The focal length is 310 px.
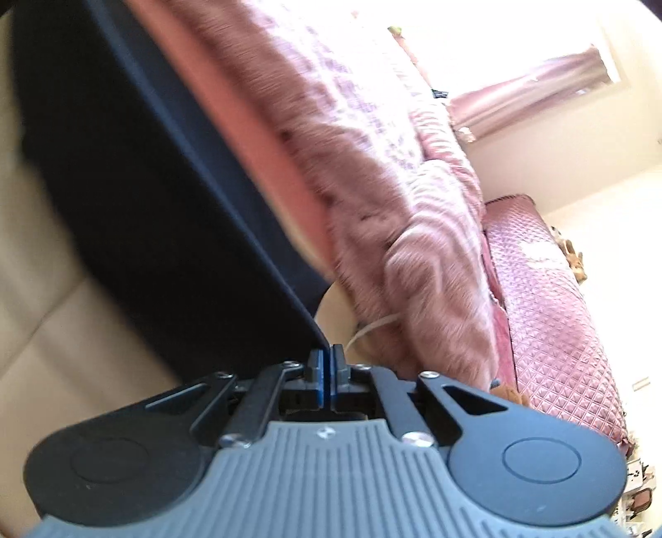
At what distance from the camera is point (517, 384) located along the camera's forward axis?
0.866 meters

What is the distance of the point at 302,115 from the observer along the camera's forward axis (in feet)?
1.228

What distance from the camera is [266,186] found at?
0.373 metres

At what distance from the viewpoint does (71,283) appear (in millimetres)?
155

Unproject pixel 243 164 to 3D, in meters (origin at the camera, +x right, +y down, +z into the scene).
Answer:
(-0.110, -0.138, 0.349)

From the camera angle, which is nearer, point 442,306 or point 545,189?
point 442,306

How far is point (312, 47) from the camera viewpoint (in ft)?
1.820

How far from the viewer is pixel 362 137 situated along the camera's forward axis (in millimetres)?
415

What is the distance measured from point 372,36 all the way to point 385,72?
0.479 metres

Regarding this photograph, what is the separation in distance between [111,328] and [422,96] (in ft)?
6.507

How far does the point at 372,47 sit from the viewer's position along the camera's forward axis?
139.3cm

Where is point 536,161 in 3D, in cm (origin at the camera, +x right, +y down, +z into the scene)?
(140.8, -80.8, 170.7)

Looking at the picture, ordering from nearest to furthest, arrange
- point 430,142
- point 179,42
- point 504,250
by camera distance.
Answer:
1. point 179,42
2. point 430,142
3. point 504,250

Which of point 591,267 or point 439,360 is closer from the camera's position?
point 439,360

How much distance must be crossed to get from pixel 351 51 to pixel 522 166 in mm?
1516

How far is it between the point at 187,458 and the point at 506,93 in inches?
88.30

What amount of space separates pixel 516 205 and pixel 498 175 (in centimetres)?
25.2

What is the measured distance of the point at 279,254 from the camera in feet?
1.135

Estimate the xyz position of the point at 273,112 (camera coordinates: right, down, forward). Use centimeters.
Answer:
(-8.1, -22.5, 37.4)

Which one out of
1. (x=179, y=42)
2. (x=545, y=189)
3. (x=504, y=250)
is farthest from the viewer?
(x=545, y=189)

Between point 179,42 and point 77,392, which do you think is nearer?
point 77,392

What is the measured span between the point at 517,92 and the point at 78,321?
7.507ft

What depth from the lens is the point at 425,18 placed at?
1592mm
